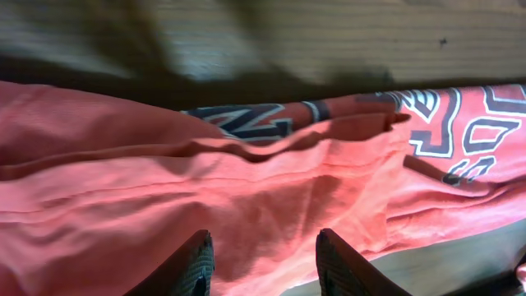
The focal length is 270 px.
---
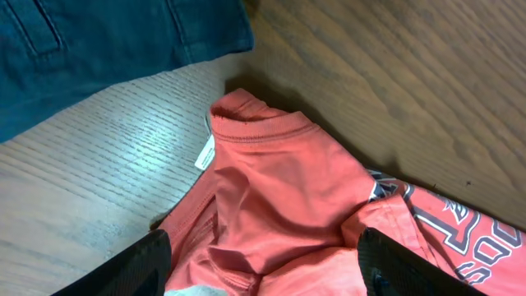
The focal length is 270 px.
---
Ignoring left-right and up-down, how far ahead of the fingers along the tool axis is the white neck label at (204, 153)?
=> Roughly 12.6 cm.
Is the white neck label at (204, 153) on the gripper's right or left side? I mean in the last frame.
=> Looks like left.
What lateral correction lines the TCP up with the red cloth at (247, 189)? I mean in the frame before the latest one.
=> 0.8 cm to the left to line up with the red cloth at (247, 189).
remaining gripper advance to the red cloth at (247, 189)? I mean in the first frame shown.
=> Estimated 3.9 cm.
